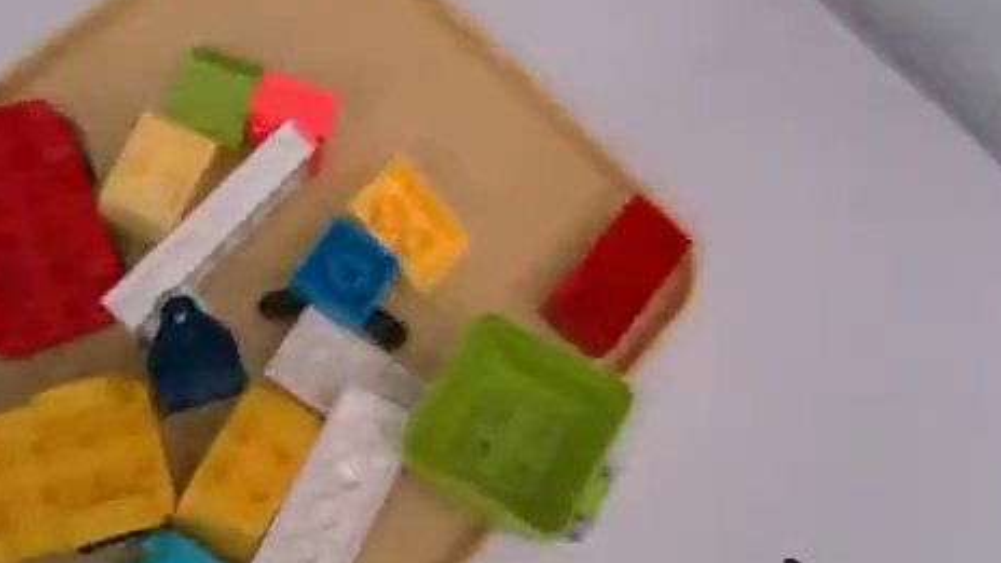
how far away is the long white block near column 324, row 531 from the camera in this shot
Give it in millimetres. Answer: 306 millimetres
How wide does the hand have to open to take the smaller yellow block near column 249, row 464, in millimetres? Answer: 32 millimetres
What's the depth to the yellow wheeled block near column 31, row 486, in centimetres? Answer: 28.9 centimetres
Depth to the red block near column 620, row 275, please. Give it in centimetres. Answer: 34.7 centimetres
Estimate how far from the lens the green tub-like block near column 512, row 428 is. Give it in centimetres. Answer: 31.7 centimetres
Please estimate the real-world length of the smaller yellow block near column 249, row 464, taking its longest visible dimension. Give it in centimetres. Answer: 5.9 centimetres
